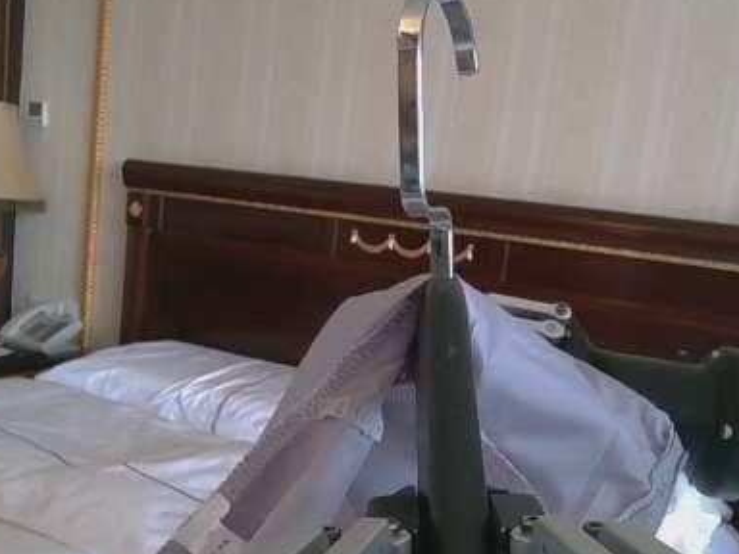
In the real scene, the spot at (639, 89) and the dark headboard at (597, 262) are separated by 0.41 metres, point to point.
The distance of the spot at (108, 345) from the spot at (43, 243) is about 0.46 metres.
Of the spot at (108, 345) and the dark headboard at (597, 262), the more remote from the camera is the spot at (108, 345).
The offset in depth of the spot at (35, 193) relative to the spot at (639, 89) is 0.76 metres.
From the look of it, the spot at (43, 243) is 2.69 metres from the camera.
